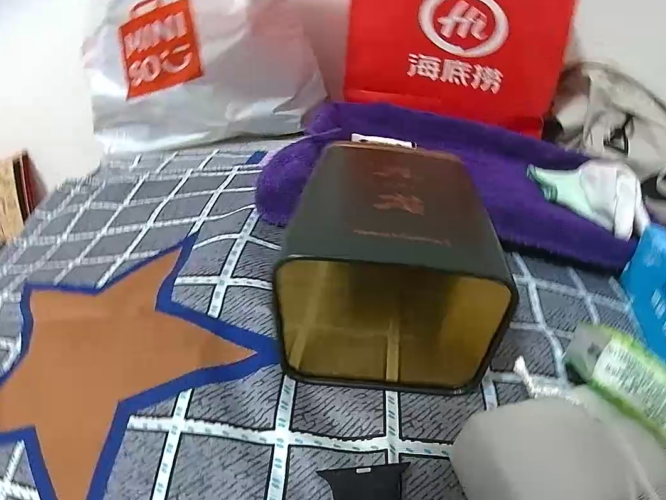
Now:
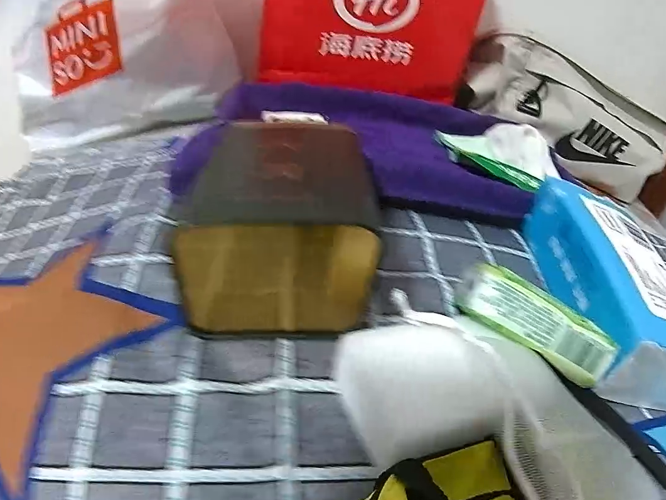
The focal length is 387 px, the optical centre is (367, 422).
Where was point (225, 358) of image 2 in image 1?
[322, 406]
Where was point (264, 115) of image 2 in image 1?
[354, 137]
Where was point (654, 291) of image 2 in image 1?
out of view
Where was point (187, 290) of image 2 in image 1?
[285, 325]
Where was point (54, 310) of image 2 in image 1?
[127, 329]
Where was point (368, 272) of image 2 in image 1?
[494, 330]
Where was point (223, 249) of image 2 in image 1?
[337, 290]
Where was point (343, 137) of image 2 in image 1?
[454, 171]
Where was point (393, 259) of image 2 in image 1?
hidden
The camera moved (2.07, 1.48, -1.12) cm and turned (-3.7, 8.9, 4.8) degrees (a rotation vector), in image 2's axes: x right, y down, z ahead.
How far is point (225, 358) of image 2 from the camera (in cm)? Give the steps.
Same point in image 1: (322, 406)
Lens distortion: too large to triangulate
Depth by eye ≈ 15.7 cm
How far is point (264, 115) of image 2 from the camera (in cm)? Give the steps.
Same point in image 1: (354, 137)
Lens distortion: too large to triangulate
Depth by eye ≈ 27.9 cm
